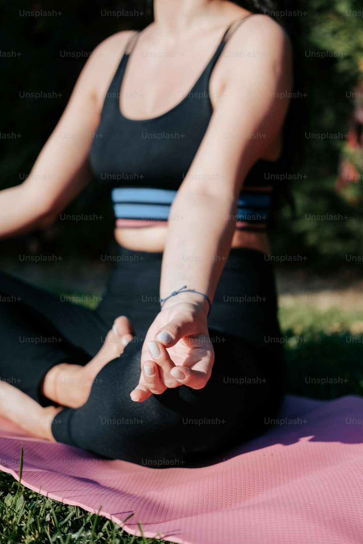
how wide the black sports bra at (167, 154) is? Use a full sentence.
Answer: The estimated width of the black sports bra at (167, 154) is 28.3 cm.
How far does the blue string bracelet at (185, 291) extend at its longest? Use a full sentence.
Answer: In real life, the blue string bracelet at (185, 291) is about 6.0 cm long.
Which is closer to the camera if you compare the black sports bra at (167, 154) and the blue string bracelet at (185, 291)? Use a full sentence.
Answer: Comparing the black sports bra at (167, 154) and the blue string bracelet at (185, 291), the smaller distance from the camera belongs to the blue string bracelet.
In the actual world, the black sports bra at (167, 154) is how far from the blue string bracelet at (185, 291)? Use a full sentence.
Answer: The black sports bra at (167, 154) and the blue string bracelet at (185, 291) are 29.3 cm apart.
